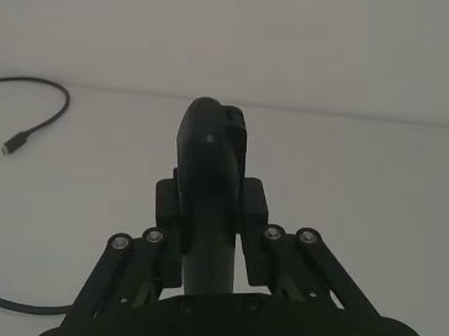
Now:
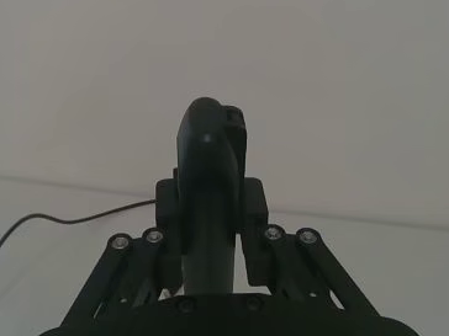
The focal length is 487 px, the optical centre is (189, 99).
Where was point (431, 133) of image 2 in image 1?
[271, 16]
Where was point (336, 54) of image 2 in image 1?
out of view
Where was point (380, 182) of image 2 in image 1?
[225, 63]
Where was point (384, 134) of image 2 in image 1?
[231, 16]
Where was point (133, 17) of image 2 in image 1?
out of view
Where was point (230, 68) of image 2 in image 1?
out of view
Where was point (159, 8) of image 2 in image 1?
out of view
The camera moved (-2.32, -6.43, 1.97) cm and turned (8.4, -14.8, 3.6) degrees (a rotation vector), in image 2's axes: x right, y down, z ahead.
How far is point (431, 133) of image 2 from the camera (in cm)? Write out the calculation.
Same point in image 1: (271, 16)
Lens distortion: small
With the camera's turn undone = (271, 16) rotated by (-8.4, 14.8, -3.6) degrees = (403, 75)
Disparity in y = 75 - 133 = -58 px
Pixels from centre = 75 - 99 = -24 px
Depth = (focal length * move down - pixels from centre * move ahead) / disparity = (487 * (-6.43) - (-24) * 1.97) / (-58) = (-3131.41 - (-47.28)) / (-58) = -3084.13 / (-58) = 53.2 cm
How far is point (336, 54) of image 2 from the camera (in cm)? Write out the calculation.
Same point in image 1: out of view, so can't triangulate
Depth: about 53.1 cm
